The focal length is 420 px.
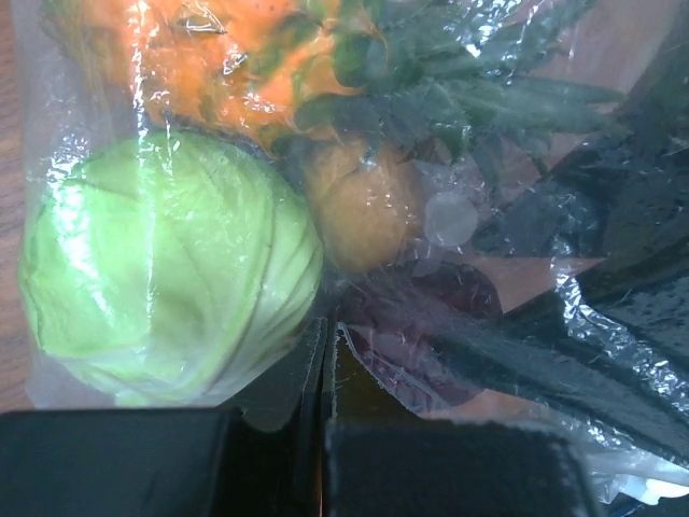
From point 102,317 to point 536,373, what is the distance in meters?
0.13

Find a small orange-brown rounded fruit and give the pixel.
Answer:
[361, 211]

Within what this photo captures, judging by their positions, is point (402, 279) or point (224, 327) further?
point (402, 279)

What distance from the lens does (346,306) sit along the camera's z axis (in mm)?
148

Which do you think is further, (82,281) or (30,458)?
(82,281)

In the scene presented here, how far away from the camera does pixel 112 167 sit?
11.5cm

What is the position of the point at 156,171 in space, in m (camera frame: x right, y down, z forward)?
(-0.055, -0.025, 0.117)

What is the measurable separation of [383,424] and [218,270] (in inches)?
3.77

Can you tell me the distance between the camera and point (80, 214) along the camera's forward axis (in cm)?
11.2

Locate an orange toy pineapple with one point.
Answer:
(216,54)

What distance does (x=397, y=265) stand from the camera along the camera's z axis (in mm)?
146

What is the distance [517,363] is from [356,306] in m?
0.06

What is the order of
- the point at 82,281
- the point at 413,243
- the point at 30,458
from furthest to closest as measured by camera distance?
the point at 413,243 > the point at 82,281 > the point at 30,458

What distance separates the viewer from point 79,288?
0.367ft

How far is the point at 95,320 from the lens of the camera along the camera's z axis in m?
0.11

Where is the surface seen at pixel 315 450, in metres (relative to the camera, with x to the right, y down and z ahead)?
(-0.004, 0.020, 0.043)

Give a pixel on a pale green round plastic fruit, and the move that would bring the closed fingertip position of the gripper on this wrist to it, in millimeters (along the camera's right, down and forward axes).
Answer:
[167,269], offset (-43, -22, -32)

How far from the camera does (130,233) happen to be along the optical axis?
114 mm

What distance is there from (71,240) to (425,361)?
0.11m

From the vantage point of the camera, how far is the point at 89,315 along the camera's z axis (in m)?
0.11

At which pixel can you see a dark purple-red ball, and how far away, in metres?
(415, 319), 0.145 metres
